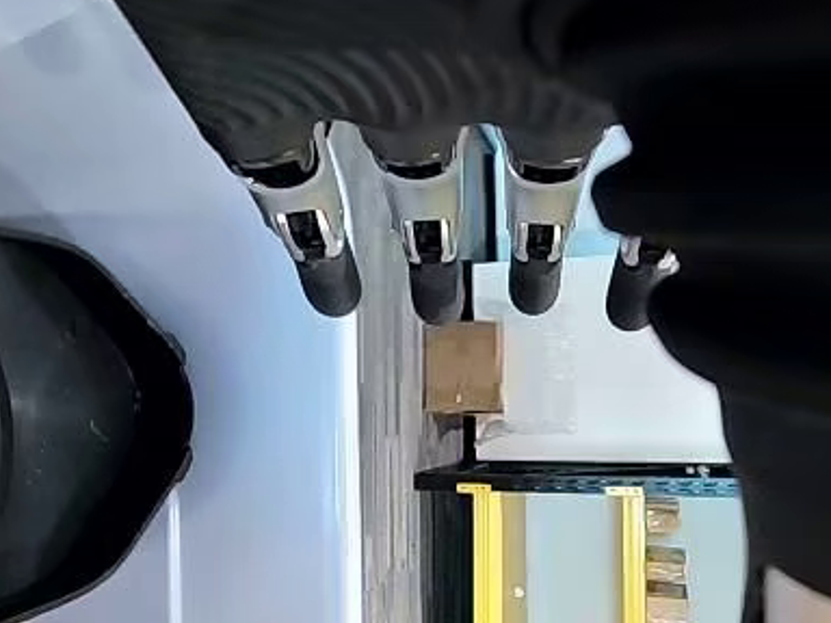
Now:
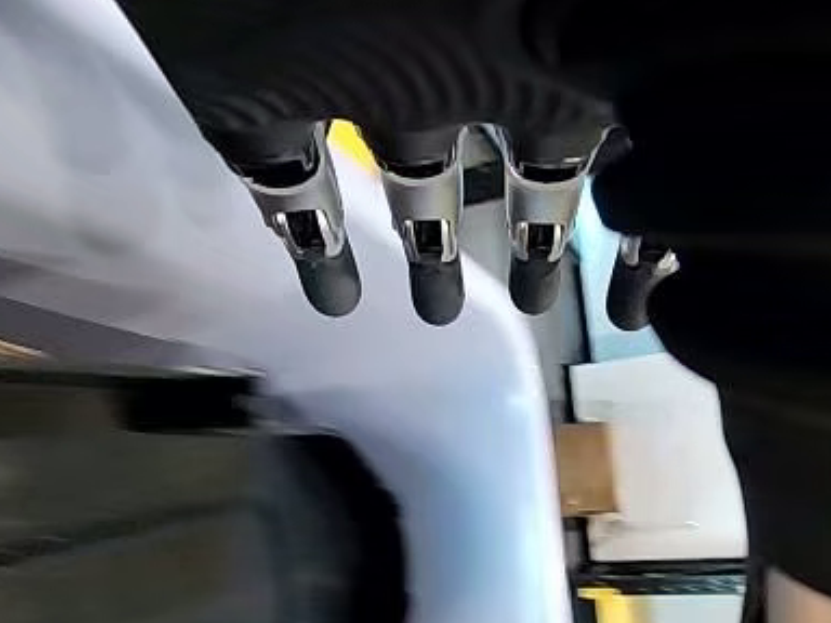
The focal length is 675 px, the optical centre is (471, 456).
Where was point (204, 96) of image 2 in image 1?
on the gripper
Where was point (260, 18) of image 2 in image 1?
on the gripper
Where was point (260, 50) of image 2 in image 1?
on the gripper
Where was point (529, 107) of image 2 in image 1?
on the gripper
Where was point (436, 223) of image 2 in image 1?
on the gripper
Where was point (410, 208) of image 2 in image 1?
on the gripper
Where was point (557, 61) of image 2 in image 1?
on the gripper
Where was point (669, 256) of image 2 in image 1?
on the gripper
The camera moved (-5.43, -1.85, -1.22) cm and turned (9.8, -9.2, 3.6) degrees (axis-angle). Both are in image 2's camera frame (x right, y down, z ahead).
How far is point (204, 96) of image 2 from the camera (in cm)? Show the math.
Match in image 1: it moves with the camera, so can't triangulate
Depth ≈ 8.0 cm
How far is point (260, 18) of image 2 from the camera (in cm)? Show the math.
Match in image 1: it moves with the camera, so can't triangulate
Depth ≈ 6.6 cm
